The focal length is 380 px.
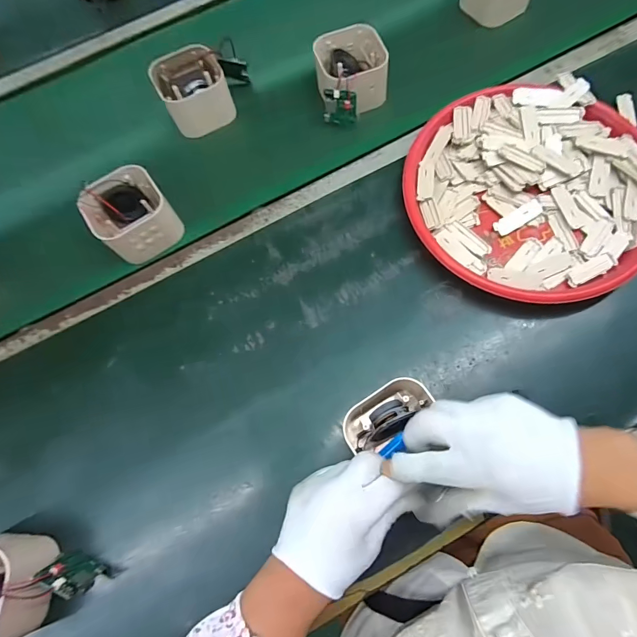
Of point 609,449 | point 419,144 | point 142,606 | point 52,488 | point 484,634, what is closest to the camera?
point 484,634

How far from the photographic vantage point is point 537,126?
46.6 centimetres

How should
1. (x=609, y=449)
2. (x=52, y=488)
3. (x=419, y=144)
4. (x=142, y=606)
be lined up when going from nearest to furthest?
(x=609, y=449) → (x=142, y=606) → (x=52, y=488) → (x=419, y=144)

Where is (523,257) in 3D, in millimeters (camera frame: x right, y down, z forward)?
(239, -69, 428)

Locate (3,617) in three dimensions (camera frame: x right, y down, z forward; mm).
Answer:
(-262, 251, 319)

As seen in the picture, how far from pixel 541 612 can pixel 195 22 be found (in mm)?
824

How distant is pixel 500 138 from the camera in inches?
18.10

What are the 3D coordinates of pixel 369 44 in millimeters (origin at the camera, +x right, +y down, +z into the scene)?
(72, -368, 533)

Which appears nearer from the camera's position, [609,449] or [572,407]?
[609,449]

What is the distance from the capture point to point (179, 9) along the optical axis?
2.176ft

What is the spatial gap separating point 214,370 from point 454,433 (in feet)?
0.893

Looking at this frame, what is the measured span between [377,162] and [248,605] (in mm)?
505

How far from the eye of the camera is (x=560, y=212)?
1.448ft

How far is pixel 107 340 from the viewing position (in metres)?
0.454

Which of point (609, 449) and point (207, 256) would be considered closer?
point (609, 449)

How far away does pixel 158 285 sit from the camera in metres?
0.482

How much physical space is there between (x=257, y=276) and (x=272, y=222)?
3.10 inches

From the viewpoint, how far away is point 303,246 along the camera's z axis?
18.73 inches

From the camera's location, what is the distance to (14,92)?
646 mm

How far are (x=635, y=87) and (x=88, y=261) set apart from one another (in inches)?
34.82

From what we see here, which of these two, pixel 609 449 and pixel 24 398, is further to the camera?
pixel 24 398

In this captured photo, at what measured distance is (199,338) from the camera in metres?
0.451

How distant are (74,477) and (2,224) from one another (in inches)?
16.93
